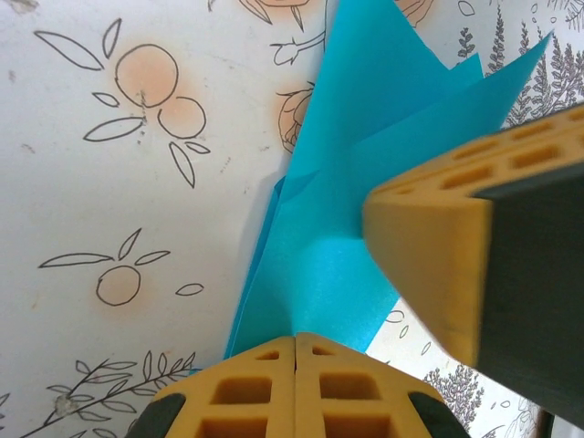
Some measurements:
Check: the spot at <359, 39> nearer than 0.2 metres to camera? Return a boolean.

True

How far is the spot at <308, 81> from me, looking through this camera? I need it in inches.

3.6 inches.

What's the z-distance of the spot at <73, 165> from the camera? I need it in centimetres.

6.6 centimetres.

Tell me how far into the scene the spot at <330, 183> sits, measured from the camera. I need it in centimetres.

9.2 centimetres.

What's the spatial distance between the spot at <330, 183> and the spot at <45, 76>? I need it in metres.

0.063 metres.

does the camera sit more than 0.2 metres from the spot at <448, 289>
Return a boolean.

False

